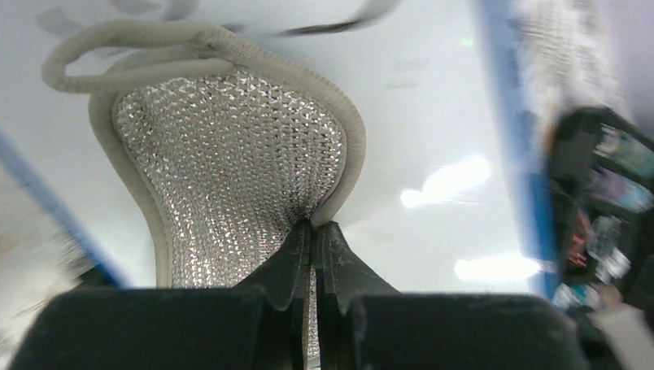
Out of the spot at pixel x=83, y=178 and the spot at pixel x=378, y=239, the one further from the camera is the spot at pixel x=378, y=239.
The distance separating the spot at pixel x=601, y=264 and the white board at x=433, y=108 is roughly 380 mm.
The spot at pixel x=354, y=201 sits 299 mm from the camera.
The image puts the white board at x=433, y=108 at a depth of 329 mm.
When the spot at pixel x=90, y=354 and the spot at pixel x=649, y=251 are compared by distance to the camera, the closer is the spot at pixel x=90, y=354.
